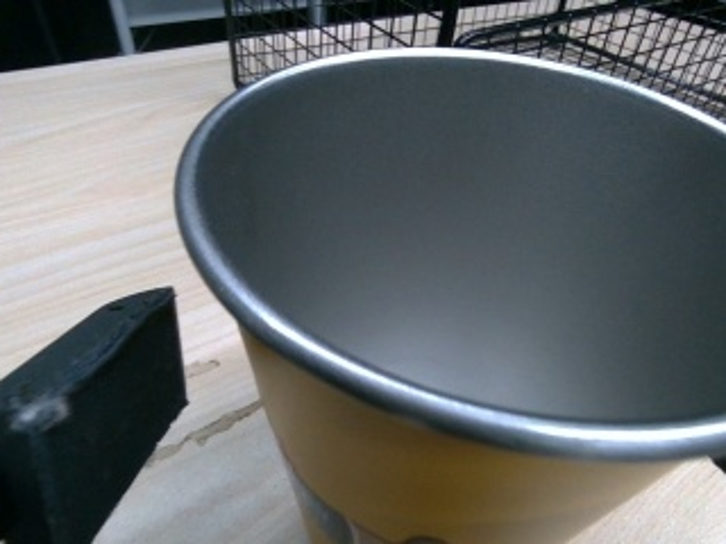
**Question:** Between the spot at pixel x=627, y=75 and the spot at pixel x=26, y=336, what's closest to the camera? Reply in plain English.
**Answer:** Pretty sure it's the spot at pixel x=26, y=336.

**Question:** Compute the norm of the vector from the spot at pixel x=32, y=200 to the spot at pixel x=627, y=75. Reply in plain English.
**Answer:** 17.2 in

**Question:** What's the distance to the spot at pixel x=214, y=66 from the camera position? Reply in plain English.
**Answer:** Its depth is about 14.8 in.

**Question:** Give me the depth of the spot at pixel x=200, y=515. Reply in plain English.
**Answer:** Around 5.5 in.

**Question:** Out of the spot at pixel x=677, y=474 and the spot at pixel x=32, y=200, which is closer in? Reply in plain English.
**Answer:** The spot at pixel x=677, y=474 is closer to the camera.

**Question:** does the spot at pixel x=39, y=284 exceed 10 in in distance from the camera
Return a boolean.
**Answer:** false

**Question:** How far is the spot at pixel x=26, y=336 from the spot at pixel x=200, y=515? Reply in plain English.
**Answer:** I get 4.0 in.

